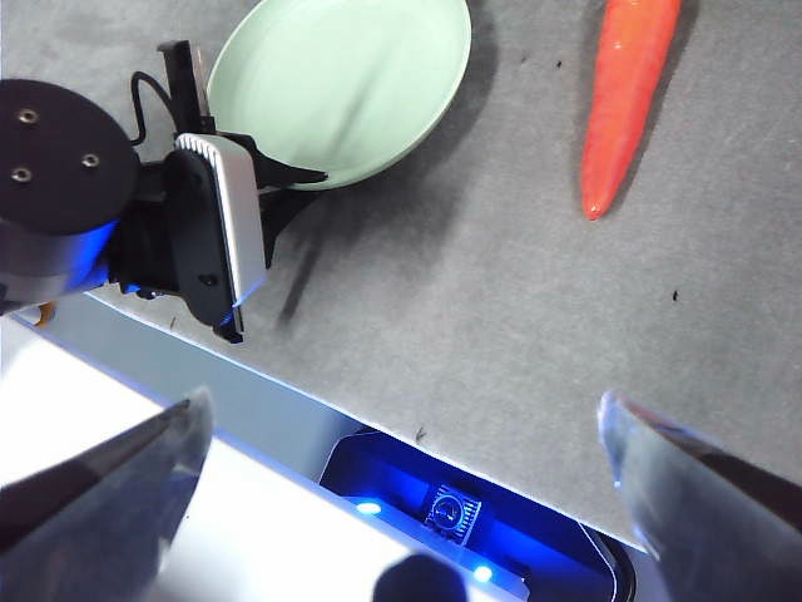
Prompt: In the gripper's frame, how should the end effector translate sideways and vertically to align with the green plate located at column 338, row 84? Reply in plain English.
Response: The gripper should go 52 mm to the left and 69 mm up.

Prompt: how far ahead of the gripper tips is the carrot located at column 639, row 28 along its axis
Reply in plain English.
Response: 226 mm more.

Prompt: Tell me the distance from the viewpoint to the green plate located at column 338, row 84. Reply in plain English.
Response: 418 mm.

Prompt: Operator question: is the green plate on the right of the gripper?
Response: nope

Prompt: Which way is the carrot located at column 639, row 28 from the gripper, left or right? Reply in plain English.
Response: It's right for the carrot located at column 639, row 28.

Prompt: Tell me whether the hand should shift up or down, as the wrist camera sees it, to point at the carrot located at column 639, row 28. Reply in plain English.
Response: Move up in the image.

